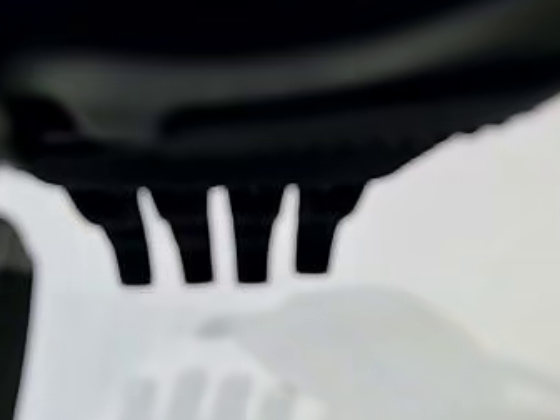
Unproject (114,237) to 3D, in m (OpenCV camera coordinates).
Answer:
(-0.040, 0.007, 0.118)

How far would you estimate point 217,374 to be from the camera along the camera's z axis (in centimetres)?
24.3

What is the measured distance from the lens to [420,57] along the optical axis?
6.1 centimetres

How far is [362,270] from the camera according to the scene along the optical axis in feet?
0.895

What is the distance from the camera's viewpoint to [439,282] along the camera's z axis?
264 mm

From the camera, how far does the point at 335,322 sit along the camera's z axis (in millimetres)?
255

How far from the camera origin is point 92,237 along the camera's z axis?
0.312 meters

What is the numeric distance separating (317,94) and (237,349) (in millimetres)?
207

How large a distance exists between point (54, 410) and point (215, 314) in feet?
0.318

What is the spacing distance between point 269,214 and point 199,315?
0.552 feet

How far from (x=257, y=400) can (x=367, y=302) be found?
76mm

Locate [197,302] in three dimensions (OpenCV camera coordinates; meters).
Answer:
(-0.046, 0.051, 0.271)

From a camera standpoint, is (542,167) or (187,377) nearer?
(187,377)

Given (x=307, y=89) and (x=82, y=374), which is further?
(x=82, y=374)

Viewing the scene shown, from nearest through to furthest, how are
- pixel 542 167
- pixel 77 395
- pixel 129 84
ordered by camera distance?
pixel 129 84 → pixel 77 395 → pixel 542 167

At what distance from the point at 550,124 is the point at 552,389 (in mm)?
163

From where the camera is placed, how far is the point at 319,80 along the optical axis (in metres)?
0.062

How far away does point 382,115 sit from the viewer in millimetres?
69

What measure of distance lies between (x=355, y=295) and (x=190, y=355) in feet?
0.302

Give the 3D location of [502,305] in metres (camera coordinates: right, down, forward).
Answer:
(0.111, 0.048, 0.255)

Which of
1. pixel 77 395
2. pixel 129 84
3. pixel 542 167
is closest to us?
pixel 129 84

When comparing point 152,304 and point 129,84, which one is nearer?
point 129,84

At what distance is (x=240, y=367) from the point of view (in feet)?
0.802
